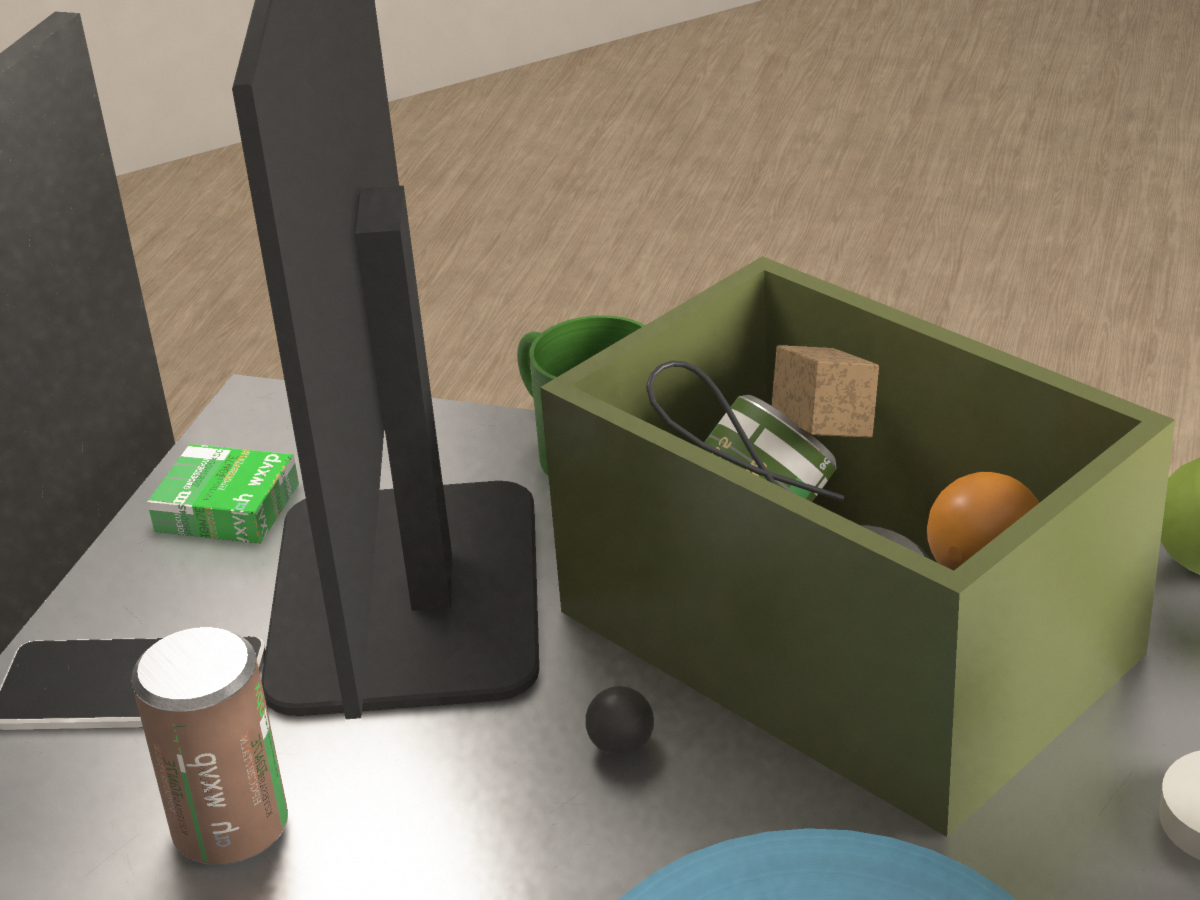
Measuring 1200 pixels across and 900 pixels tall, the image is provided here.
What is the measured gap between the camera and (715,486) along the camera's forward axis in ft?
3.584

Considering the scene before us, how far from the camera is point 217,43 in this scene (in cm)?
392.9

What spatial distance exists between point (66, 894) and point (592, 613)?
0.354 metres

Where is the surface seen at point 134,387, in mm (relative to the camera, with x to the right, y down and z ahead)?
(-358, -48, 1532)

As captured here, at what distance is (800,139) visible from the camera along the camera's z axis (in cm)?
390.6

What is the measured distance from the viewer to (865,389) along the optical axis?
1.160 m

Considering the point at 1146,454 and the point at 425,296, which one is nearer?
the point at 1146,454

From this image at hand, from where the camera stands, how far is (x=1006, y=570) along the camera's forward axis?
1.018 meters

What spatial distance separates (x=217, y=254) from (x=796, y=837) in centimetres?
277.8

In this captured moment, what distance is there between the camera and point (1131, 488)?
3.588 feet

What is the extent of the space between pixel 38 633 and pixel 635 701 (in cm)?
40.9

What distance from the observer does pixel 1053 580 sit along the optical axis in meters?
1.064

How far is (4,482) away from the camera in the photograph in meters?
1.377

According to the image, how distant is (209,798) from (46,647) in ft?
0.794

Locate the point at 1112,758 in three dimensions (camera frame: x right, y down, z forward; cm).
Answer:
(29.0, 17.5, 112.8)

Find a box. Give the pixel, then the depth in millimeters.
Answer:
(223,493), 1351 millimeters

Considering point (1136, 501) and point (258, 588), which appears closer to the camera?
point (1136, 501)

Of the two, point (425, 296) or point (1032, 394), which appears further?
point (425, 296)
